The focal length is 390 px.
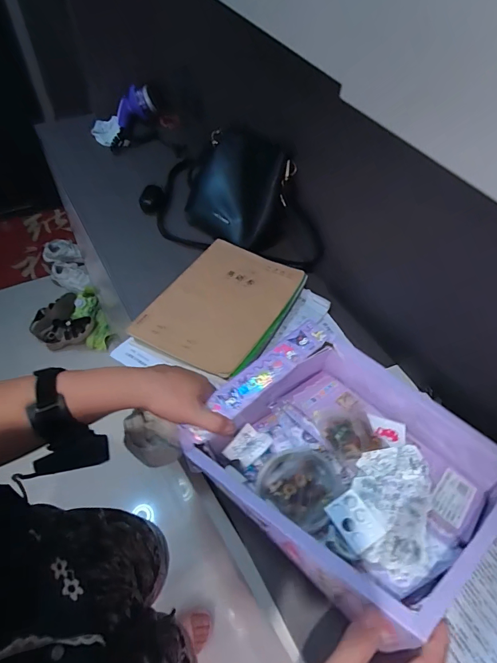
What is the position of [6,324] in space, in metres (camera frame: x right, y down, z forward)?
(-1.108, -0.033, 1.788)

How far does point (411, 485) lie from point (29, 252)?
243.0 cm

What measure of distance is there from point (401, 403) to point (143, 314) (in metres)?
0.38

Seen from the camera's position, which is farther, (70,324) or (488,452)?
(70,324)

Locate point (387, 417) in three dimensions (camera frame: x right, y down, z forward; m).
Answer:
(0.180, 0.111, 0.508)

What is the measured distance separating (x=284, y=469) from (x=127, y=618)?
22.6 centimetres

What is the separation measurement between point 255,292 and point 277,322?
6.8cm

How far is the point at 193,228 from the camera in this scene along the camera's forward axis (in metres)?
0.75

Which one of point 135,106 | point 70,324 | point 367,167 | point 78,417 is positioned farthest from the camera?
point 70,324

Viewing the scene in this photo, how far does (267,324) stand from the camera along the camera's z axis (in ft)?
1.92

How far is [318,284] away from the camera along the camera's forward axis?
715mm

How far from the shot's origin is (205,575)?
132.3 centimetres

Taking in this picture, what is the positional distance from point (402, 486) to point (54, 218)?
8.135 ft

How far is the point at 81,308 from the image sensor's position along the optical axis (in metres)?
1.80

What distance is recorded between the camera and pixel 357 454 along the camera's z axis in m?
0.43

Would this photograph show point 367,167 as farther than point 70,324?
No

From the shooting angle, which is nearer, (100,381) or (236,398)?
(100,381)

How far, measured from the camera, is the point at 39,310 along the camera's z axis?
1834 mm

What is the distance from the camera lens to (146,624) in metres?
0.44

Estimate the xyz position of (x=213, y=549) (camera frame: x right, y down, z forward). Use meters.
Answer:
(-0.123, 0.761, 1.367)

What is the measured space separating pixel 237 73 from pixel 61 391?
0.80 m

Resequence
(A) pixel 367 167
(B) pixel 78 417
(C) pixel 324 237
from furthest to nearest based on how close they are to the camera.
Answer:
(C) pixel 324 237, (A) pixel 367 167, (B) pixel 78 417

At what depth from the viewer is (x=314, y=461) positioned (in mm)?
452
